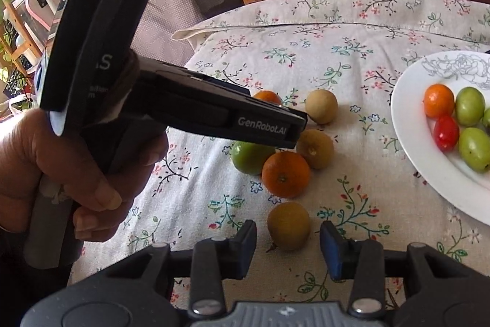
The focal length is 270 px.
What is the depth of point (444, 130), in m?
0.172
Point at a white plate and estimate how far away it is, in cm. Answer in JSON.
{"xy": [483, 196], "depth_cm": 14.4}
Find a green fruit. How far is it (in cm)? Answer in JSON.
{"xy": [475, 147], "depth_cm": 15.0}
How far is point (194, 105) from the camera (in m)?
0.110
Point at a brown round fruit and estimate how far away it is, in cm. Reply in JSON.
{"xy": [315, 147], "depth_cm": 18.4}
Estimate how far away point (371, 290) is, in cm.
6.3
